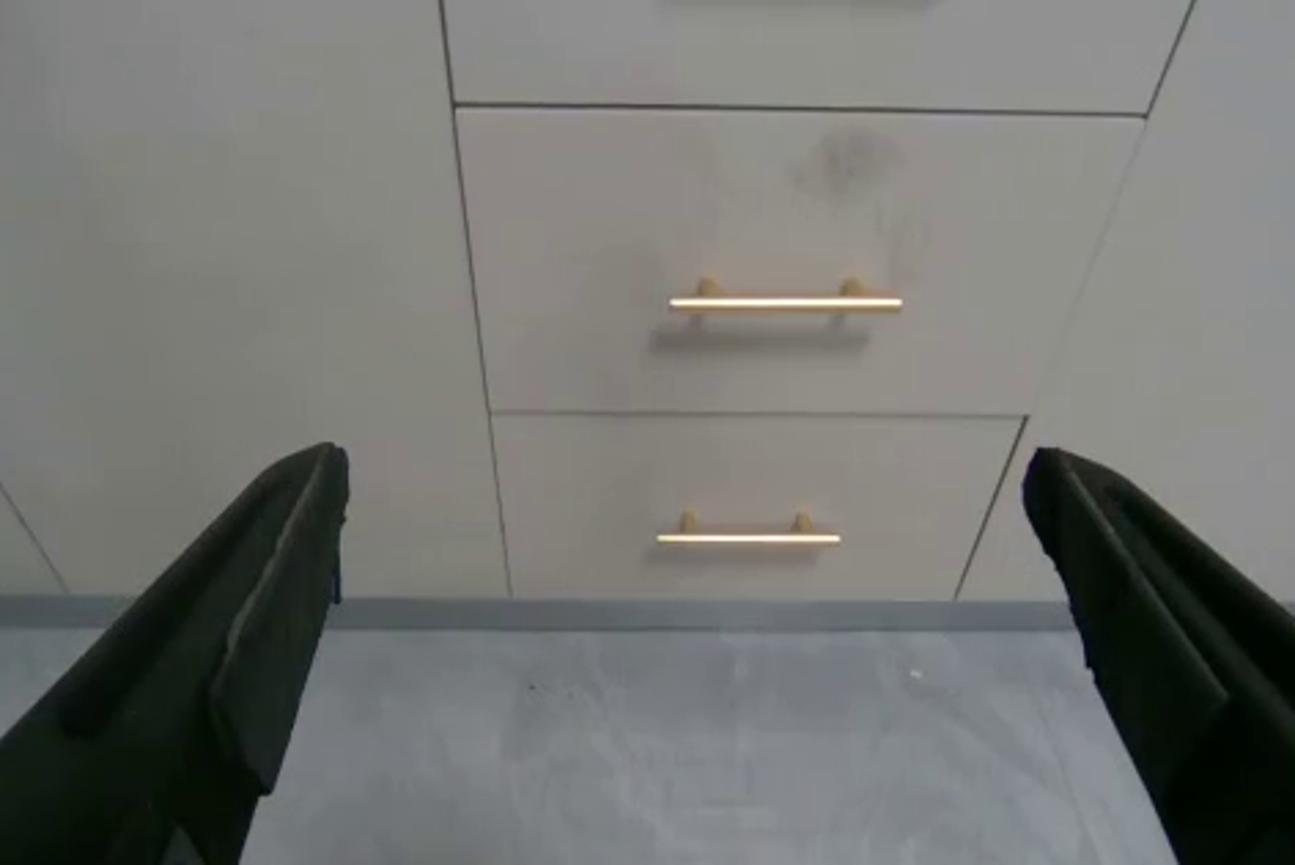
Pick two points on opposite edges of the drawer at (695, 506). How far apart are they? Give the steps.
Actual size ≈ 42.8 cm
Edges: (503, 506), (986, 506)
Size in the image = 986 − 503 = 483 px
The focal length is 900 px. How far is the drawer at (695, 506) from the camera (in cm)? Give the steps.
Depth = focal length × actual size ÷ size in the image = 900 × 42.8 ÷ 483 = 79.8 cm
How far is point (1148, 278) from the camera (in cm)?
63.7
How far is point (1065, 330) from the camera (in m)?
0.667
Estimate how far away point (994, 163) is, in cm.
56.9
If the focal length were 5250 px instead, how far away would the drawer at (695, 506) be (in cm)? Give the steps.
Depth = focal length × actual size ÷ size in the image = 5250 × 42.8 ÷ 483 = 465.2 cm
